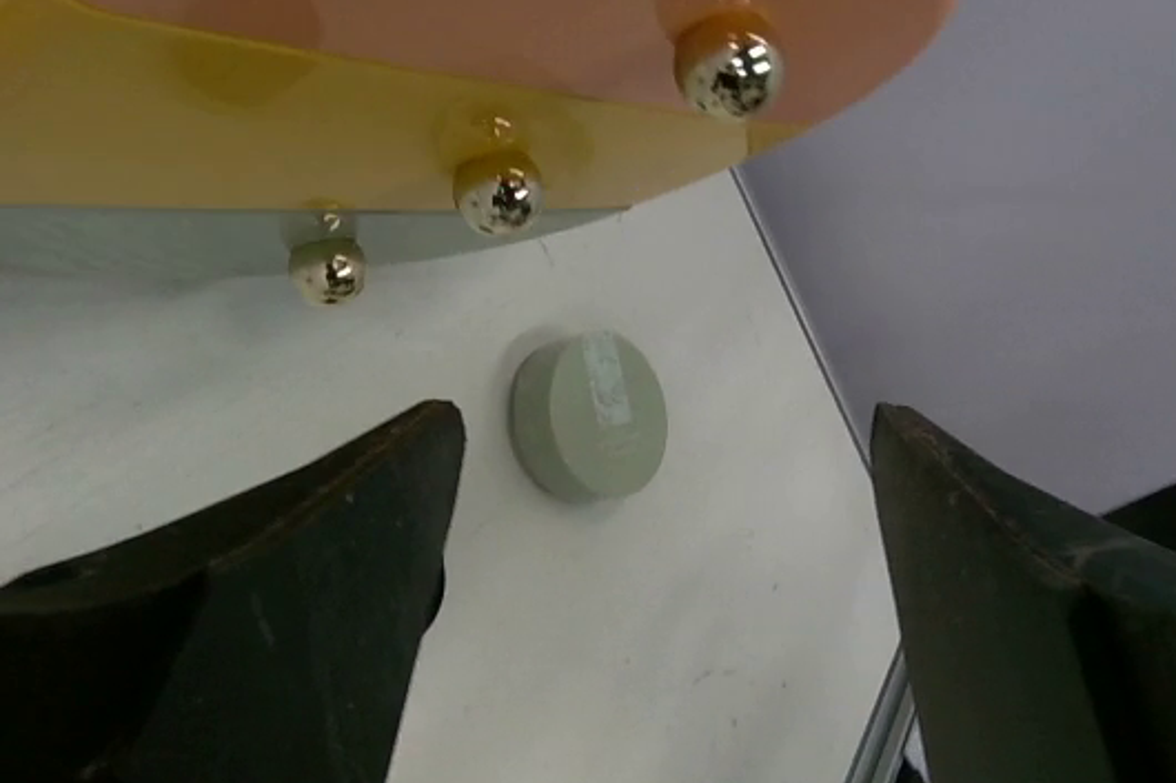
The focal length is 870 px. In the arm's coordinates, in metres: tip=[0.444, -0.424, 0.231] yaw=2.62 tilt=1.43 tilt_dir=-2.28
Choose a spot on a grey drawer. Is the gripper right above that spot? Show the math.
Grey drawer: pixel (134, 238)
Spot straight below the gripper: (157, 558)
Offset right in the image ≈ -0.050 m
Offset up in the image ≈ 0.063 m
Image right, in the arm's axes = (cos(yaw), sin(yaw)) = (cos(2.62), sin(2.62)) = (-0.867, 0.498)
Image up, in the arm's axes = (-sin(yaw), cos(yaw)) = (-0.498, -0.867)
Move = offset right × image right + offset up × image up = -0.050 × (-0.867, 0.498) + 0.063 × (-0.498, -0.867) = (0.012, -0.080) m
New position = tip + move = (0.444, -0.424) + (0.012, -0.080) = (0.456, -0.504) m
Length of the move = √(0.012² + (-0.080)²) = 0.081 m
Lined up (within 0.02 m)? 0.081 ≥ 0.02, so no
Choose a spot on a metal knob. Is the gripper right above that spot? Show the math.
Metal knob: pixel (728, 67)
Spot straight below the gripper: (157, 558)
Offset right in the image ≈ 0.007 m
Offset up in the image ≈ 0.078 m
Image right, in the arm's axes = (cos(yaw), sin(yaw)) = (cos(2.62), sin(2.62)) = (-0.867, 0.498)
Image up, in the arm's axes = (-sin(yaw), cos(yaw)) = (-0.498, -0.867)
Move = offset right × image right + offset up × image up = 0.007 × (-0.867, 0.498) + 0.078 × (-0.498, -0.867) = (-0.045, -0.064) m
New position = tip + move = (0.444, -0.424) + (-0.045, -0.064) = (0.399, -0.488) m
Length of the move = √((-0.045)² + (-0.064)²) = 0.078 m
Lined up (within 0.02 m)? 0.078 ≥ 0.02, so no
